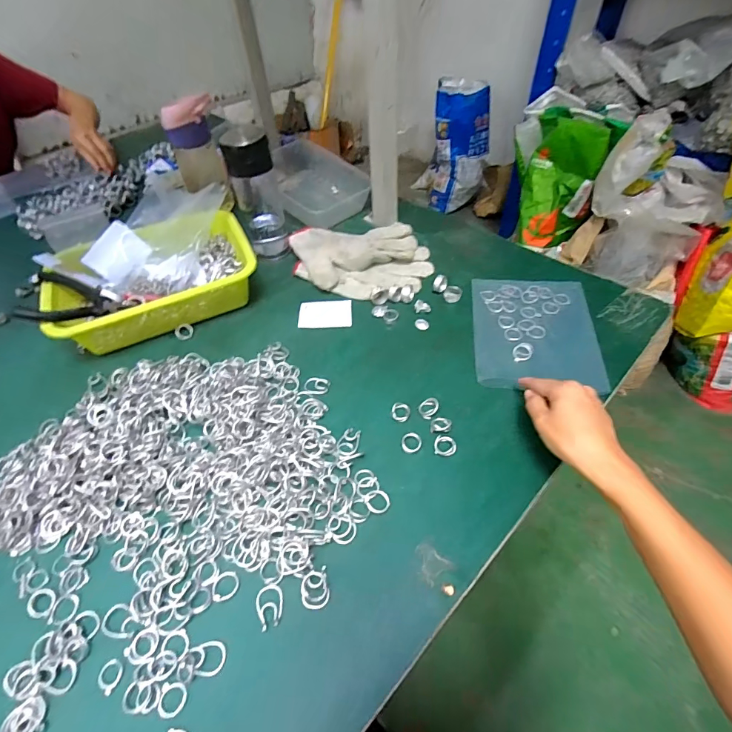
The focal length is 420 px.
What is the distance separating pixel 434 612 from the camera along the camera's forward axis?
346mm

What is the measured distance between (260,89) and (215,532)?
771 millimetres

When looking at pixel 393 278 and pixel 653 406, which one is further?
pixel 653 406

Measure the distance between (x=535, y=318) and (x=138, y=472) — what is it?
19.95 inches

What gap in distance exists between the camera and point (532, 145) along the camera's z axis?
4.531ft

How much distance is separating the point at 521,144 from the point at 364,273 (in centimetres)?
112.6

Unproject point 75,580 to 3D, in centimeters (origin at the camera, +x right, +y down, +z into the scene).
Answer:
(-26.4, 19.5, 38.0)

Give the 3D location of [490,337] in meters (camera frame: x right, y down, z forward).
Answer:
(0.160, -0.037, 0.535)

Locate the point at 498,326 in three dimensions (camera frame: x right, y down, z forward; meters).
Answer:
(0.174, -0.052, 0.549)

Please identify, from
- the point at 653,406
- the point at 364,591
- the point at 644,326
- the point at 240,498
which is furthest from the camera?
the point at 653,406

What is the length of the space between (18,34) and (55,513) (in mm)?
1812

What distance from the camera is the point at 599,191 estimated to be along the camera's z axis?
1.234m

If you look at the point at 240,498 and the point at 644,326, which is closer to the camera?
the point at 240,498

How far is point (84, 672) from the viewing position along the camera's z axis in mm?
334

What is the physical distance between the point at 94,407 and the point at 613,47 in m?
1.808

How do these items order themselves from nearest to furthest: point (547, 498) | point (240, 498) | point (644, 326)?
point (240, 498) < point (644, 326) < point (547, 498)

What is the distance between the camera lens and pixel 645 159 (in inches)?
44.06

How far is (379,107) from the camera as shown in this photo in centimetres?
58.0

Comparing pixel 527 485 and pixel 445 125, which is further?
pixel 445 125

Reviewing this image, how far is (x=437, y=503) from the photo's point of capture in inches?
15.82

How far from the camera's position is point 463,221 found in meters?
2.045

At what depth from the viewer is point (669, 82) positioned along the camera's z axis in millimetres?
1239

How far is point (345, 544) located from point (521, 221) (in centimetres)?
138.5
